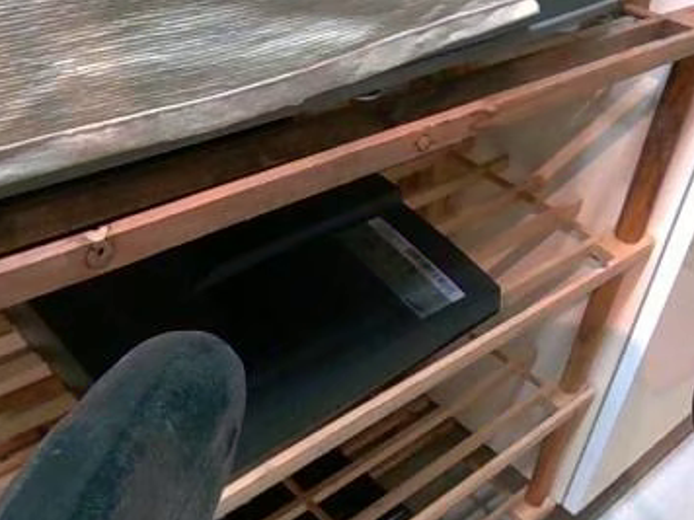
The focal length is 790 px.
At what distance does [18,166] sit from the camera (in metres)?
0.270

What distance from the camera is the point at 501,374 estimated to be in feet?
2.496

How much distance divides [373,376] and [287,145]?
0.177 meters

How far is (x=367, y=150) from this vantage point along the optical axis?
354 millimetres

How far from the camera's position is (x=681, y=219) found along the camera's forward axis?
2.051 ft

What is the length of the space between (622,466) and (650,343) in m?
0.240

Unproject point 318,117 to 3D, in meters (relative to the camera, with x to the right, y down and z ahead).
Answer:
(-0.012, -0.064, 0.368)

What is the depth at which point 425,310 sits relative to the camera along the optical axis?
1.664 ft

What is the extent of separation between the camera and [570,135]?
67.2 centimetres

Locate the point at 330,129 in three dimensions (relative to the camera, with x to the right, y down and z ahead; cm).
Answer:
(-0.7, -5.8, 36.4)

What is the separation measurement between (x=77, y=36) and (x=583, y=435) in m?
0.680

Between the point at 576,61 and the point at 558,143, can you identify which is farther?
the point at 558,143

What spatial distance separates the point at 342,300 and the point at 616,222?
0.923 ft

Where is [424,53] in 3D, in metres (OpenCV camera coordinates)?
(0.035, -0.091, 0.360)

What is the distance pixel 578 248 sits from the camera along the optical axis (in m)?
0.643

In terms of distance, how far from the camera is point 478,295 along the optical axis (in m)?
0.530

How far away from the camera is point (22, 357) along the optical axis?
1.738ft

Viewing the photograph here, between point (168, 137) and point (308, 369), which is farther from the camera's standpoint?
point (308, 369)

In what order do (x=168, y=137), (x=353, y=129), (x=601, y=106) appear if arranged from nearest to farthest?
(x=168, y=137)
(x=353, y=129)
(x=601, y=106)

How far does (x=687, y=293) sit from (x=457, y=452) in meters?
0.257

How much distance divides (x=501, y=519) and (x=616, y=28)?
57.8cm

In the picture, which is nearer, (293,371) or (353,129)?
(353,129)

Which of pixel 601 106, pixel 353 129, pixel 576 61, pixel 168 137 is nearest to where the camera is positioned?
pixel 168 137
